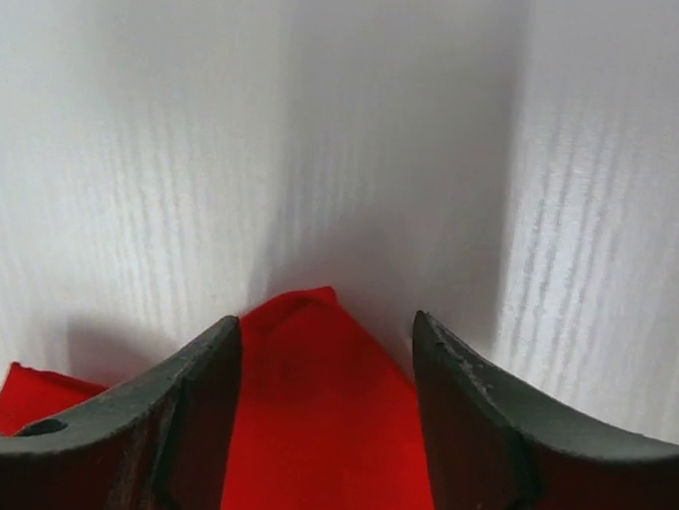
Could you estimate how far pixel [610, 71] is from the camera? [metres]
0.118 metres
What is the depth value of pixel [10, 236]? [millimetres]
164 millimetres
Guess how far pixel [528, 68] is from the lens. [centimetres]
12.1 centimetres
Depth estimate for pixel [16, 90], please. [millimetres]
146 millimetres
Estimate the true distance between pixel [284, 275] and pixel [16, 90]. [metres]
0.091 metres
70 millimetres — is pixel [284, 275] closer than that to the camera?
No
